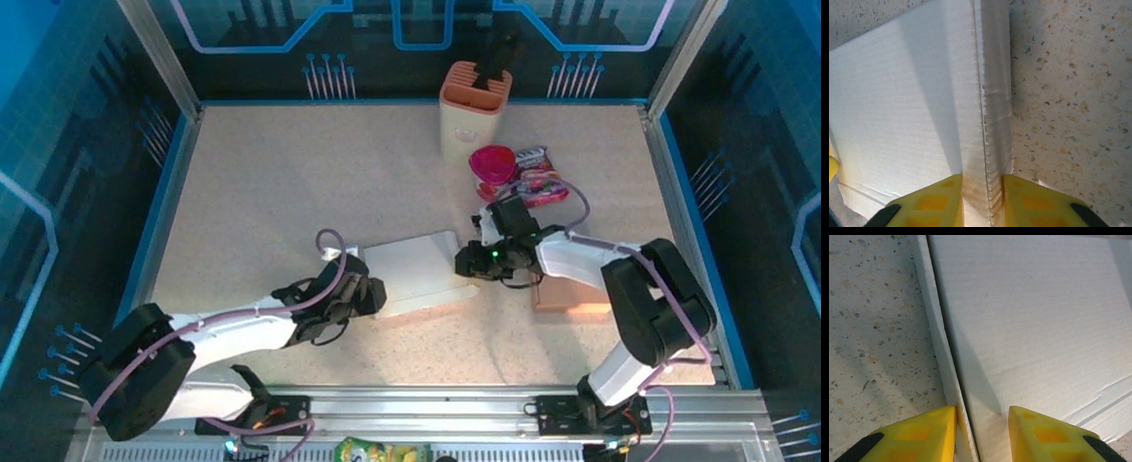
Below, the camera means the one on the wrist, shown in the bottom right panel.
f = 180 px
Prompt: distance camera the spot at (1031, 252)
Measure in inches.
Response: 4.6

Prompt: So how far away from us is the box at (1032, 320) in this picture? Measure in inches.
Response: 4.4

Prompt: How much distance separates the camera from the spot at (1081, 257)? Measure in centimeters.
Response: 13.9

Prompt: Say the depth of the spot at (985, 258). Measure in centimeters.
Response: 10.2

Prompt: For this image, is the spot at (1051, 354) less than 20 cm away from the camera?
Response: yes

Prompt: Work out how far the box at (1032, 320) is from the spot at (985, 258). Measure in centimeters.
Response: 4.5

